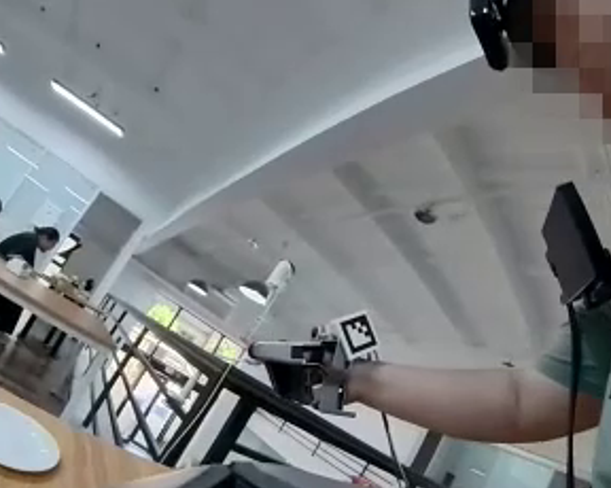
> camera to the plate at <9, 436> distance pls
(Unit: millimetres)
Looks like 248 millimetres.
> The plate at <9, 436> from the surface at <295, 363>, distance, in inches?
Close to 16.7 inches.
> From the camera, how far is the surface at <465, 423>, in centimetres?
About 43.0 centimetres from the camera.
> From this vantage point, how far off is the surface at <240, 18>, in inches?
Roughly 111.4 inches from the viewpoint.
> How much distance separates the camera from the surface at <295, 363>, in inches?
Maybe 18.2 inches.
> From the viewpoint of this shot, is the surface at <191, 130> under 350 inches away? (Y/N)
Y
